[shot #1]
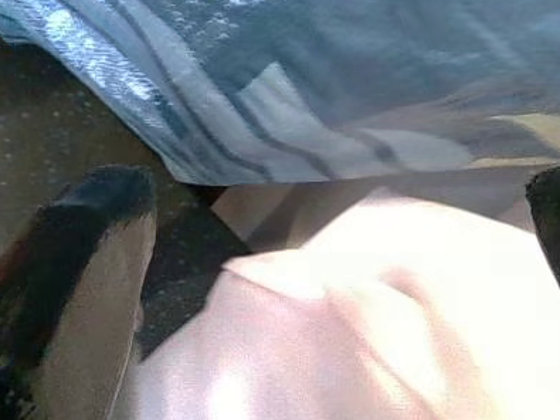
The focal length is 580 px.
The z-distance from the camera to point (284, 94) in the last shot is 8.6 inches.
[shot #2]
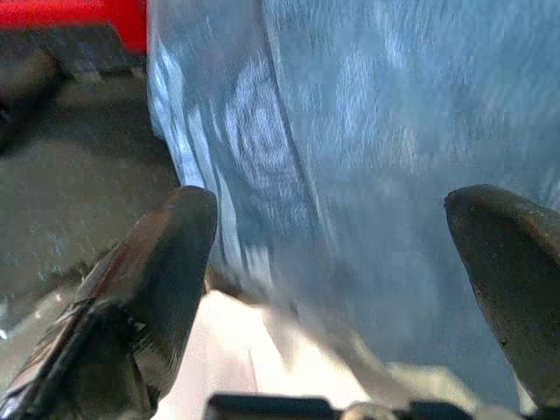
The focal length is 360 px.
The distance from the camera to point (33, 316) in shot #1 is 2.3 inches.
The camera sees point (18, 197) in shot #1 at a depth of 21.9 inches.
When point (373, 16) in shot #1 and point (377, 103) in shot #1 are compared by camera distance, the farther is point (377, 103) in shot #1.
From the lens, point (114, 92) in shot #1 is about 13.8 inches away.
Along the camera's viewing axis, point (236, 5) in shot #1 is 7.4 inches out.
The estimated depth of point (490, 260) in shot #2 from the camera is 3.2 inches.
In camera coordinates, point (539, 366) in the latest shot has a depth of 2.7 inches.
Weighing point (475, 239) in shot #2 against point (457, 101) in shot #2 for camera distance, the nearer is point (475, 239) in shot #2.
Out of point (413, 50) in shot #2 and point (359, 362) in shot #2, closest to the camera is point (413, 50) in shot #2.
